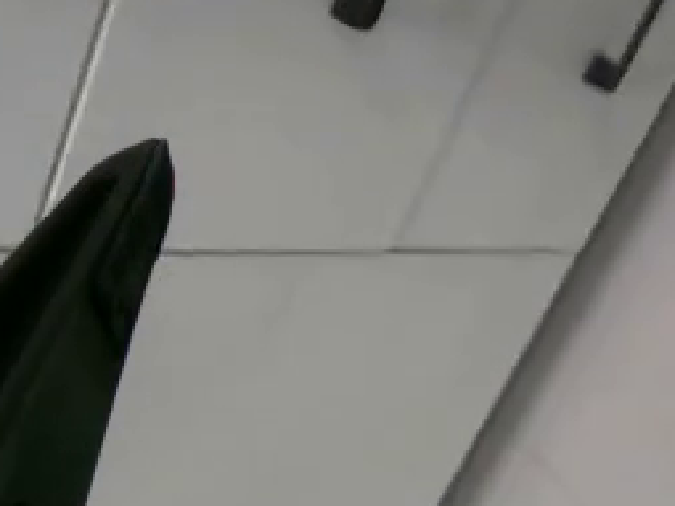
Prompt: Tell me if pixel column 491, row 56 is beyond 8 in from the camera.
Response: Yes.

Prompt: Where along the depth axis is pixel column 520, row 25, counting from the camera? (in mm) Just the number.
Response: 451

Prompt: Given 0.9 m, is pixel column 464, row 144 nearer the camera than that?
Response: Yes.

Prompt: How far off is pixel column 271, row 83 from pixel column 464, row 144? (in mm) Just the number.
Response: 132

